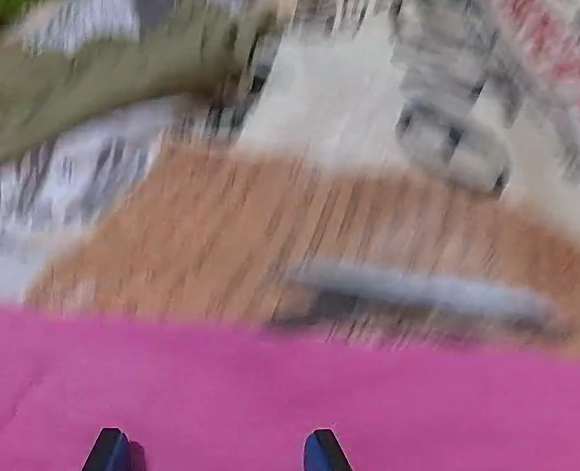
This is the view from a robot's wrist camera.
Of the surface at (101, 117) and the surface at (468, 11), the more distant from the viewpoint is the surface at (468, 11).
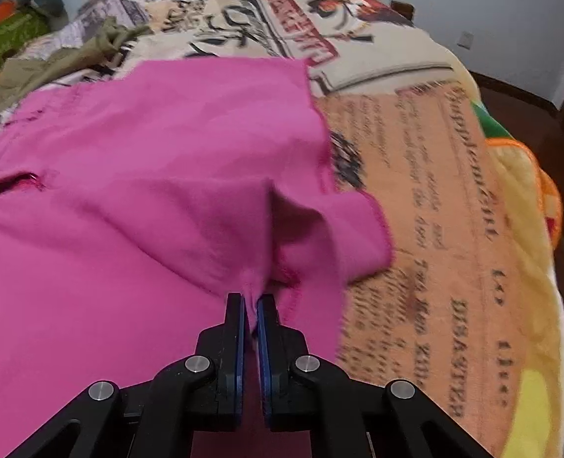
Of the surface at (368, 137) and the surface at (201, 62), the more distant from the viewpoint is the surface at (201, 62).
